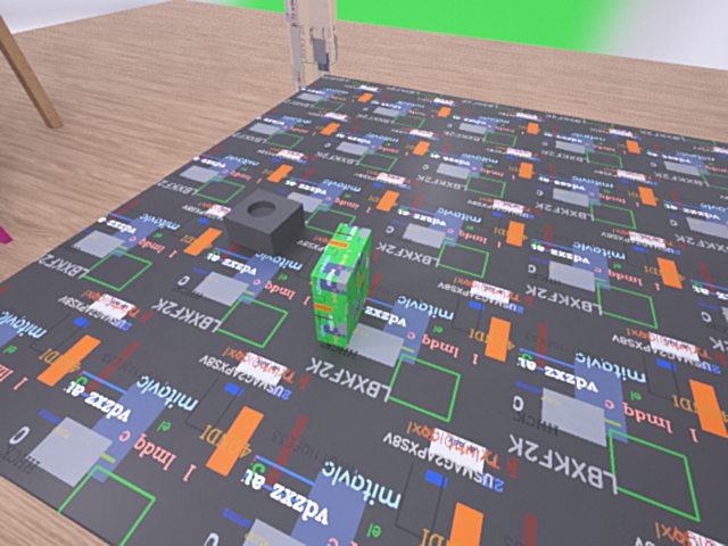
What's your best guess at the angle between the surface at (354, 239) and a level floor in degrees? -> 0°.
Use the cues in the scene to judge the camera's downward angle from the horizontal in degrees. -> 46°.
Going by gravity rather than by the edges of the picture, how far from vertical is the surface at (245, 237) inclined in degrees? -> 0°.
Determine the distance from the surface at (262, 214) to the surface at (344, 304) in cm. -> 25.5 cm.
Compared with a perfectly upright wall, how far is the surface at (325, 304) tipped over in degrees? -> 0°.
